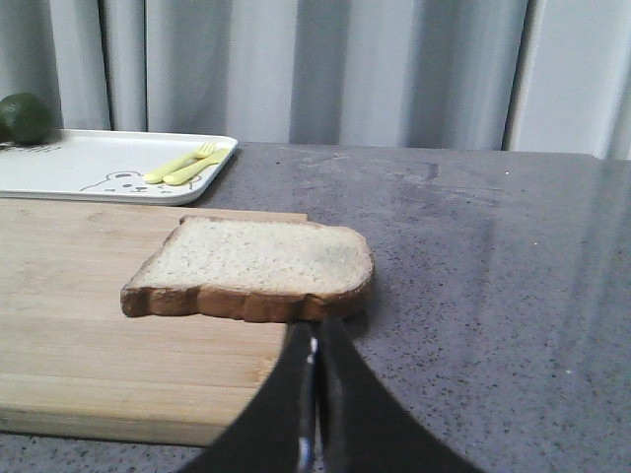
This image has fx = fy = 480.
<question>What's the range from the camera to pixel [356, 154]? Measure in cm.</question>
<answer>69 cm or so.</answer>
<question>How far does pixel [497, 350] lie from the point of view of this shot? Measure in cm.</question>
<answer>It's 28 cm away.</answer>
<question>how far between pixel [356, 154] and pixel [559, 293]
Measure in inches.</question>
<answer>approx 16 in</answer>
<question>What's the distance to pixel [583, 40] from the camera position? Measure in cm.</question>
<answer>Approximately 65 cm.</answer>
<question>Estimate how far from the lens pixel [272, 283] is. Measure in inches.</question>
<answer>I'd say 11 in.</answer>
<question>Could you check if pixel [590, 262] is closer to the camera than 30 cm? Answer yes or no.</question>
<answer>no</answer>
